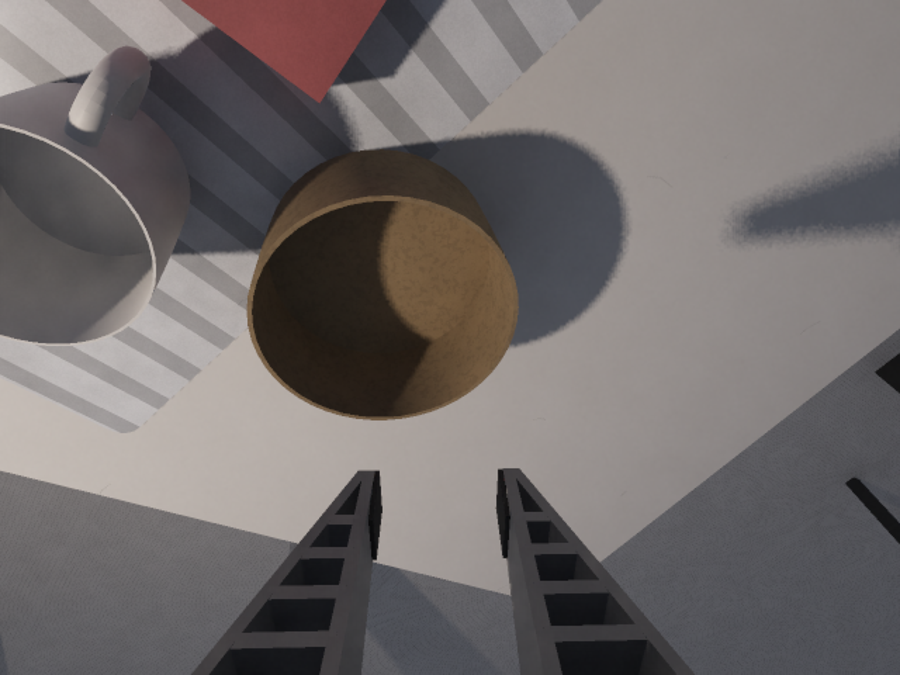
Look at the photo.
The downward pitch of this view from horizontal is 53 degrees.
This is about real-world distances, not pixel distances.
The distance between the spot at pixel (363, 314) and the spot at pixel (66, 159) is 14.4 cm.
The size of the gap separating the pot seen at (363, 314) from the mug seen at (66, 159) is 3.1 cm.
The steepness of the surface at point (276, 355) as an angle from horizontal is 90 degrees.
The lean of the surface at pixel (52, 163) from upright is 90 degrees.
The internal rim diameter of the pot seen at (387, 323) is 11.1 cm.
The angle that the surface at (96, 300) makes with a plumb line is 3 degrees.
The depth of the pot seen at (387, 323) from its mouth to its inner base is 5.0 cm.
